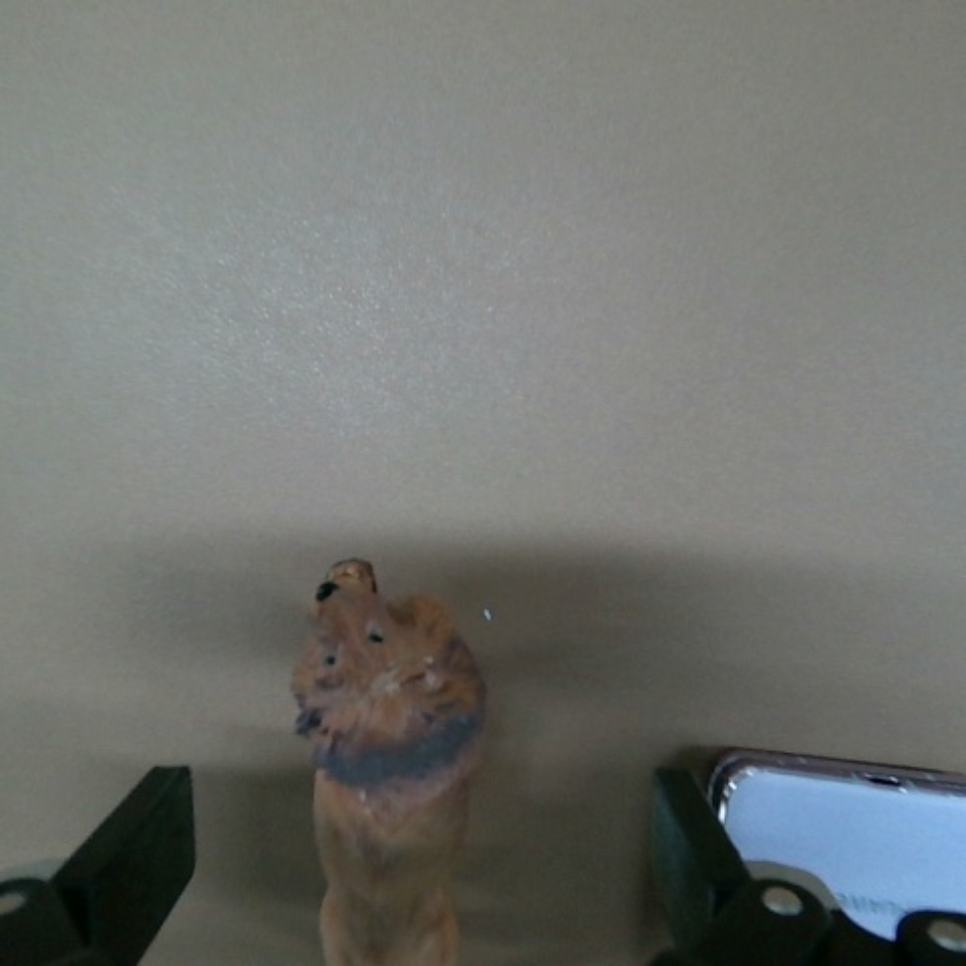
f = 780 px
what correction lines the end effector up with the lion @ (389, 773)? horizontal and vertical Left: 0.4 cm; up: 1.7 cm
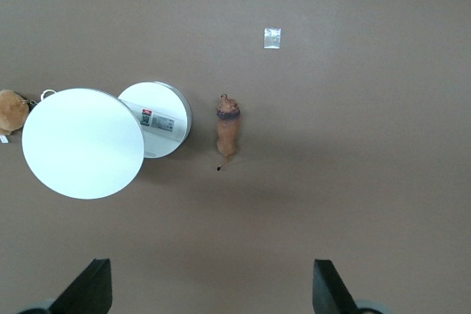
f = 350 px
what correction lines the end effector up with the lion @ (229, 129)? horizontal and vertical Right: 0.1 cm; up: 4.5 cm
